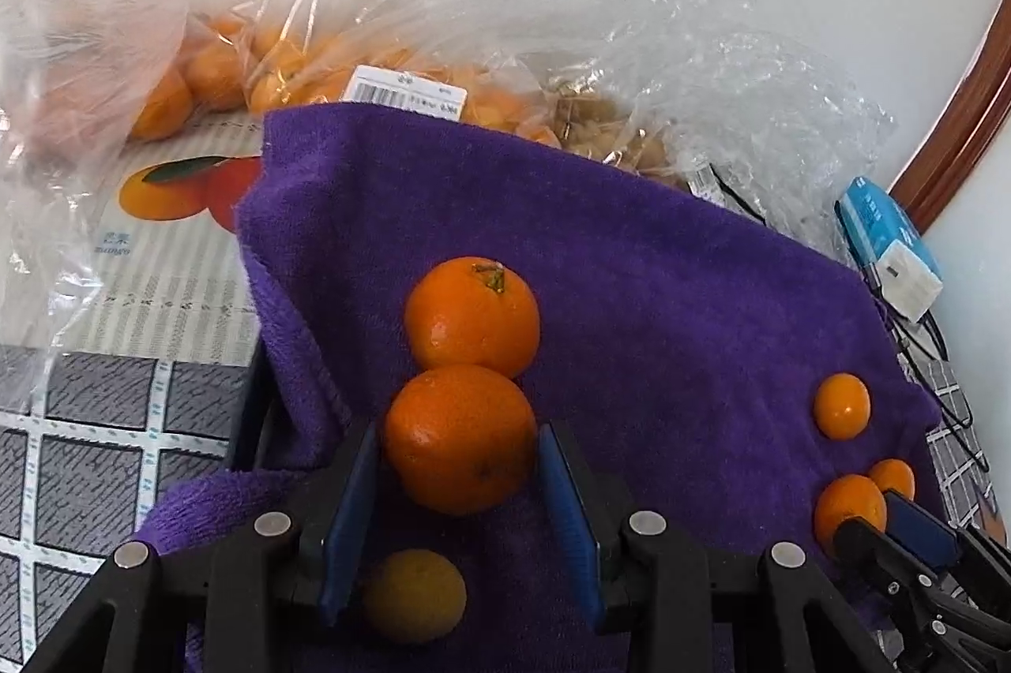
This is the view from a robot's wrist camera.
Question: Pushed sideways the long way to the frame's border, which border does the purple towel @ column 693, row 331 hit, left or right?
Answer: Left

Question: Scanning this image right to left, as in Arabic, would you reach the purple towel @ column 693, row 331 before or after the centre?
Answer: Before

